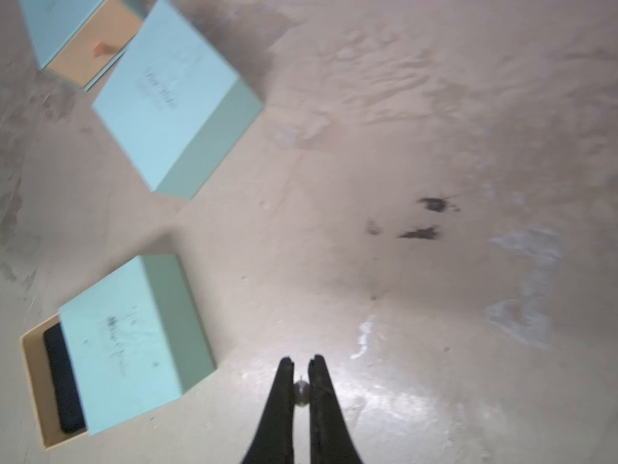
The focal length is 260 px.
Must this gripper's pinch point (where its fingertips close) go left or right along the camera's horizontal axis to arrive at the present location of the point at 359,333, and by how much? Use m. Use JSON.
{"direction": "right", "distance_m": 0.035}

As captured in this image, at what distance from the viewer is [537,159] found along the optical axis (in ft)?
0.486

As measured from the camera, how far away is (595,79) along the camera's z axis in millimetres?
143

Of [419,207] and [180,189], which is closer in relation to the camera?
[419,207]

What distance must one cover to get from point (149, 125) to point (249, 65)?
0.086 metres

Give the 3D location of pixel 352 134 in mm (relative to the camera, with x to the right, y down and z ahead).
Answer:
(29, -61, 176)

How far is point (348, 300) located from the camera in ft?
0.565

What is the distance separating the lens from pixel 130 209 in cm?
22.8

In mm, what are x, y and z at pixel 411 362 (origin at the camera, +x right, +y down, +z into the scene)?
(62, 74, 161)

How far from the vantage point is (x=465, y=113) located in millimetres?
158

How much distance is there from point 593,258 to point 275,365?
0.192 m

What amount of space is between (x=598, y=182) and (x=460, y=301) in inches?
3.48

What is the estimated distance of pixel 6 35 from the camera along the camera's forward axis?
29.4 cm

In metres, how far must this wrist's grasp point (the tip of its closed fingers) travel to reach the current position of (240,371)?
0.117

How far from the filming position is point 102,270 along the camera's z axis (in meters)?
0.234

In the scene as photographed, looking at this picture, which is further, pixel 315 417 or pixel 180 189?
pixel 180 189

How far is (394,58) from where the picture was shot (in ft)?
0.560

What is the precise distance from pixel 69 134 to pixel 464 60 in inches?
13.81

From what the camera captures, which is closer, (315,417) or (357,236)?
(315,417)

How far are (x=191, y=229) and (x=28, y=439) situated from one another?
277 millimetres

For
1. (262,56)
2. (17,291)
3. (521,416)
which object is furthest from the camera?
(17,291)

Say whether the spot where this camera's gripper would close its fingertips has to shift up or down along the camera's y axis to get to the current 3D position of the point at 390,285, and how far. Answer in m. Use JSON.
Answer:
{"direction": "up", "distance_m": 0.019}

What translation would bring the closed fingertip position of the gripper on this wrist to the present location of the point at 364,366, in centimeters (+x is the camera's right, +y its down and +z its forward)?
(3.8, 3.0, 7.2)

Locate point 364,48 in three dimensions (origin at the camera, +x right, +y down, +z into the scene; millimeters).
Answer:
(37, -115, 176)

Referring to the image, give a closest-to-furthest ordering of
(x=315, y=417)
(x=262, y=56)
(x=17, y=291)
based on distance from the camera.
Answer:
(x=315, y=417) → (x=262, y=56) → (x=17, y=291)

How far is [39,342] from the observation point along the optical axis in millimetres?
223

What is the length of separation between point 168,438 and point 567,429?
26.3 cm
